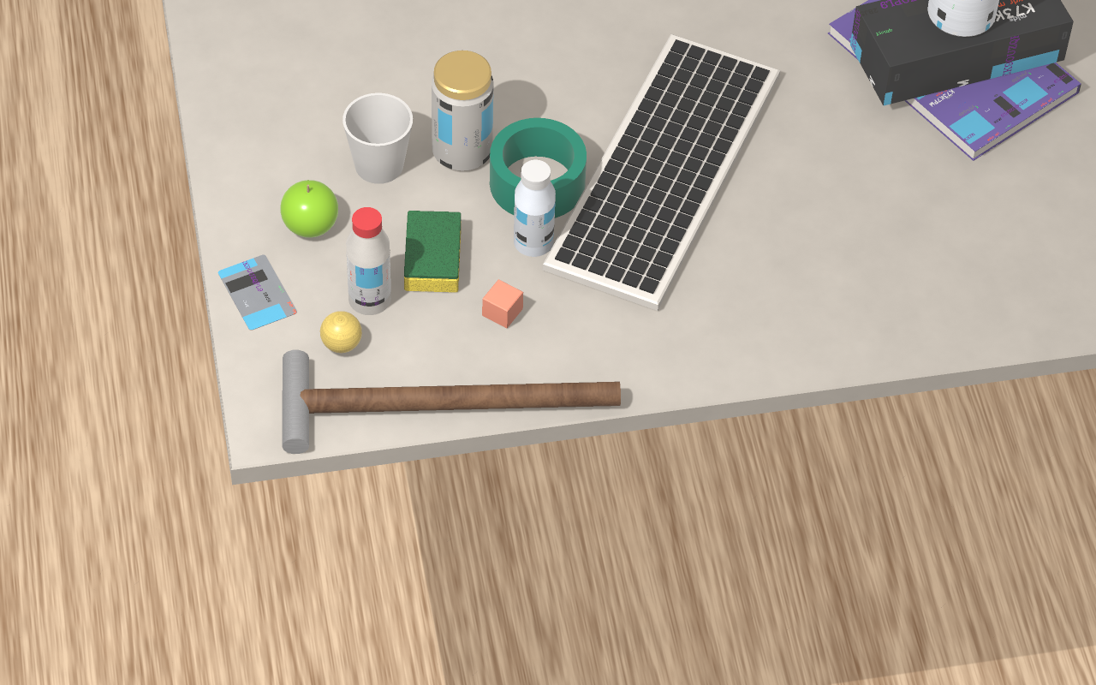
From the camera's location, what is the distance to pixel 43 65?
448.7cm

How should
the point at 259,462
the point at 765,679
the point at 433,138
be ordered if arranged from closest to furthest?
the point at 259,462 < the point at 433,138 < the point at 765,679

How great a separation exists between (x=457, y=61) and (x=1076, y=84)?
2.272ft

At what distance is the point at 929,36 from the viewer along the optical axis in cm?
328.3

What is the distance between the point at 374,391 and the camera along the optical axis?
3048 millimetres

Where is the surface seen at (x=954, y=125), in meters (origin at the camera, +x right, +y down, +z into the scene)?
(0.441, -0.235, 3.293)

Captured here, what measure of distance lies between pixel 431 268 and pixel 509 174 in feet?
0.457

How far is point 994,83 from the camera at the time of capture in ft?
10.928

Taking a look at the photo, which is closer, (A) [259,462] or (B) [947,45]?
(A) [259,462]

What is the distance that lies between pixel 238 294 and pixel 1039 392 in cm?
143.3

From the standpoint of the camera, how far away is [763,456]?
13.436ft

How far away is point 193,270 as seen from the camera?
426.3 centimetres

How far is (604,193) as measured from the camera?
3.221m

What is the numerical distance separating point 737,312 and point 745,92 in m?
0.292

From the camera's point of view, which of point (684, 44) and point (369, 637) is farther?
point (369, 637)

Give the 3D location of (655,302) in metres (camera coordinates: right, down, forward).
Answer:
(0.111, -0.041, 3.140)

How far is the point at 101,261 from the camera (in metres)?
4.268
